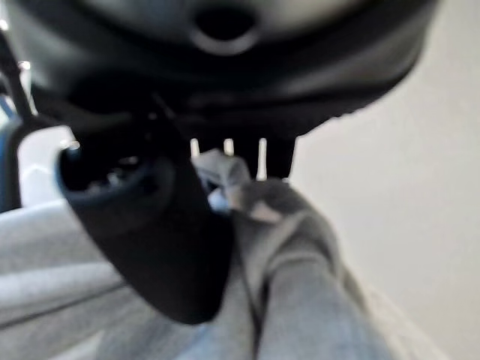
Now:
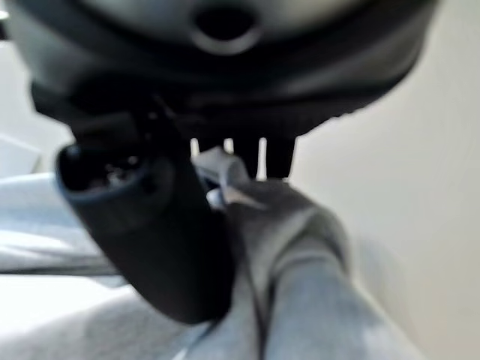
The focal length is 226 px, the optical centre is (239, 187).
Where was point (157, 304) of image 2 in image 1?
on the gripper
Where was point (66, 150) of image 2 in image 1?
on the gripper
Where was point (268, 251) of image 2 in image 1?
moved
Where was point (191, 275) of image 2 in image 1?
on the gripper
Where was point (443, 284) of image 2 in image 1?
out of view
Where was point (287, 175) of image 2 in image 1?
on the gripper
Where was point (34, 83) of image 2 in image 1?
on the gripper
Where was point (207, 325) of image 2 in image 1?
on the gripper
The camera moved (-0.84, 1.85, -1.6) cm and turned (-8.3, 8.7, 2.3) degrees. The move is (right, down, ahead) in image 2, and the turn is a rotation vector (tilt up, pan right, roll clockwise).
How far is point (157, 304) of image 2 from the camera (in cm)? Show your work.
In image 1: it moves with the camera, so can't triangulate
Depth ~ 8.7 cm
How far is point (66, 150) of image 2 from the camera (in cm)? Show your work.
In image 1: it moves with the camera, so can't triangulate
Depth ~ 6.5 cm
